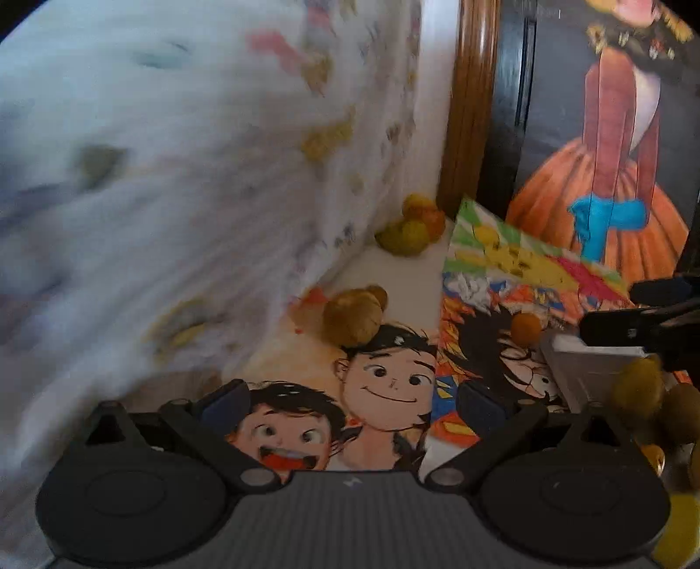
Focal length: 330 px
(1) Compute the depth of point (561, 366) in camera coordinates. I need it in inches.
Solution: 10.3
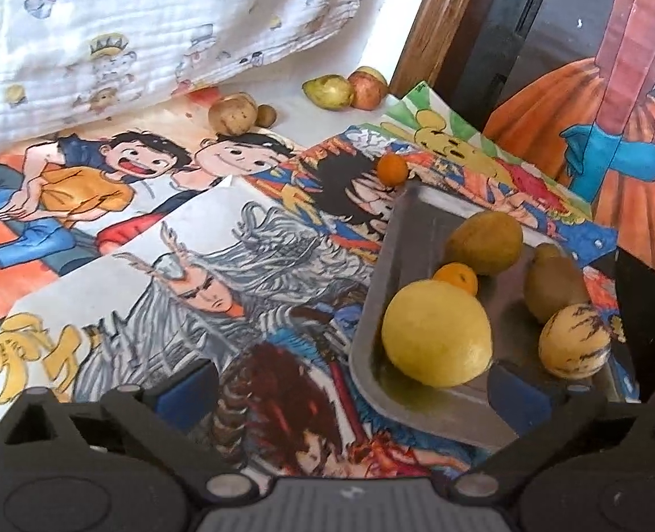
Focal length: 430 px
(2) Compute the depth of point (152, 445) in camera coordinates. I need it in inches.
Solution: 2.8
